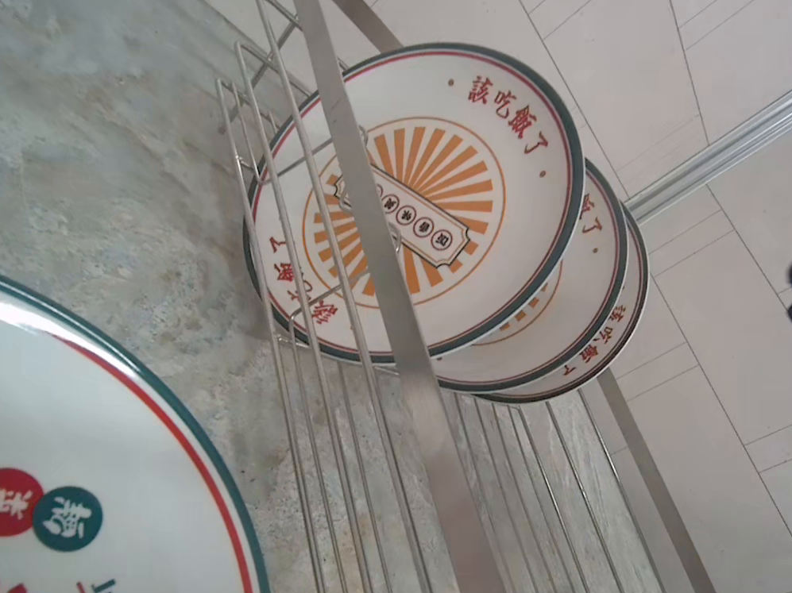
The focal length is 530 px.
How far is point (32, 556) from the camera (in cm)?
14.7
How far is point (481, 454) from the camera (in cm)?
43.4
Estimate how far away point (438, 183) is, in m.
0.286
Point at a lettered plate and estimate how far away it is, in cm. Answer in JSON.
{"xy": [559, 319], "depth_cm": 33.2}
